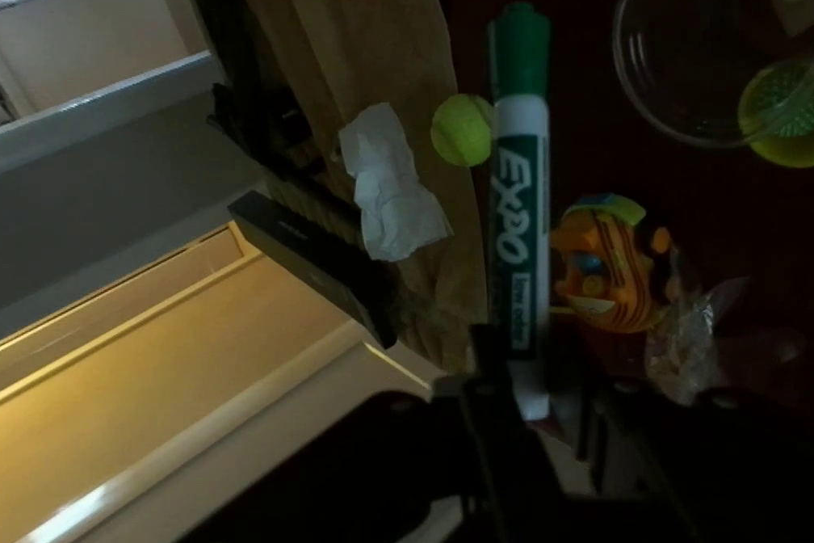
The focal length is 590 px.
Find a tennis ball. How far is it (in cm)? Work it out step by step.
Location: (459, 130)
Edges: (458, 165), (465, 94)
Span in the image = √((465 - 458)² + (165 - 94)²) = 71 px
Real span ≈ 6.1 cm
Depth = focal length · real span / span in the image = 590 · 6.1 / 71 = 50.7 cm
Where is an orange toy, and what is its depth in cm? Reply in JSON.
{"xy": [618, 273], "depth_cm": 46.3}
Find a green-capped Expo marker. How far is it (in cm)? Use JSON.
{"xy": [520, 208], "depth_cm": 15.8}
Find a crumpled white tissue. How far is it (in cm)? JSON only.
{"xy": [392, 192], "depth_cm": 67.3}
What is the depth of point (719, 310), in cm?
45.2
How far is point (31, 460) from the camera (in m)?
2.645
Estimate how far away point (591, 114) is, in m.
0.466
